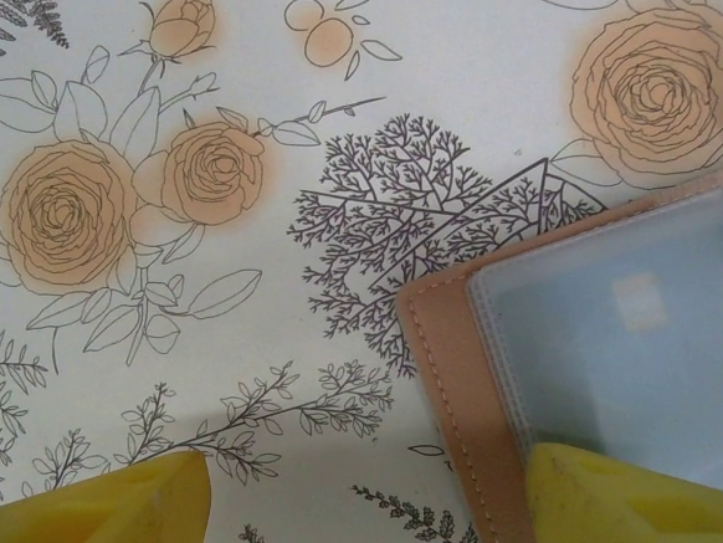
The left/right displacement of the card holder near [611, 275] relative to the tool tip is 4.9 cm right.
The left/right displacement of the tan wallet near [437, 319] relative to the tool tip is 1.5 cm right.
The left/right displacement of the flowered table cloth near [209, 183] relative to the tool tip is 3.9 cm left.
For the fingertips to be even with the tan wallet near [437, 319], the arm must advance 2.2 cm.
The axial distance from the jaws to the card holder near [611, 275] is 2.0 cm.
The along-axis distance from the fingertips to the flowered table cloth near [209, 183] works out to 5.1 cm.
